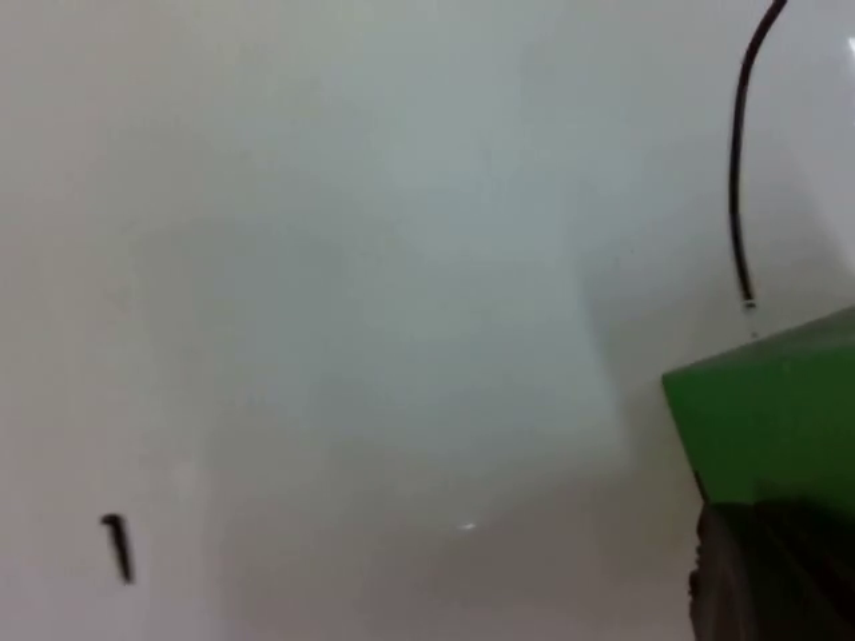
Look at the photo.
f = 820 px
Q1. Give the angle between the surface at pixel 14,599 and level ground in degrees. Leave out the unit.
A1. 0

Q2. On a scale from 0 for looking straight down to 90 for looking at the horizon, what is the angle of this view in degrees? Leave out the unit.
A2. 17

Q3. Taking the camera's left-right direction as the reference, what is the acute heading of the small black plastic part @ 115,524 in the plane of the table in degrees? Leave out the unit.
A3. 69

